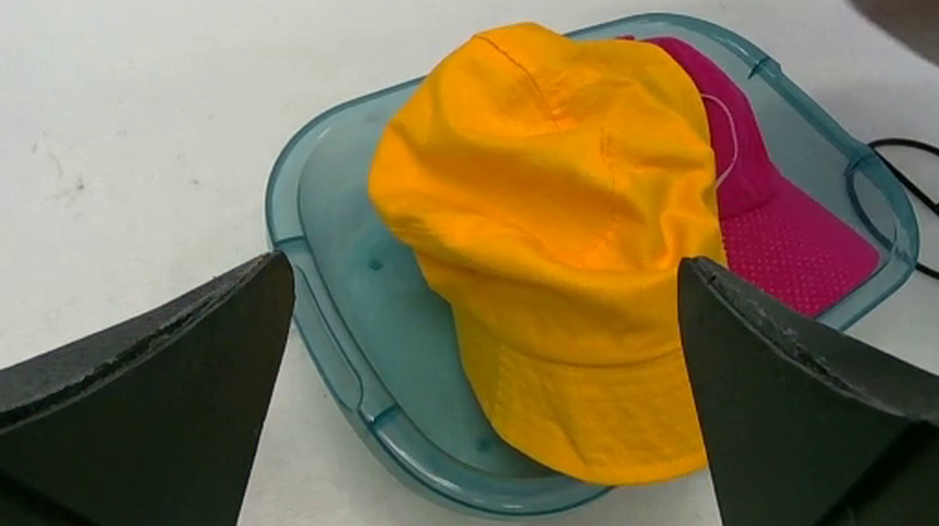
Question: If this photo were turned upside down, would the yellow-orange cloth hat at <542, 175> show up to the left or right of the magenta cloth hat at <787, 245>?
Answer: right

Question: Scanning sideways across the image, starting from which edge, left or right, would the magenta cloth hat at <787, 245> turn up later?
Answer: left

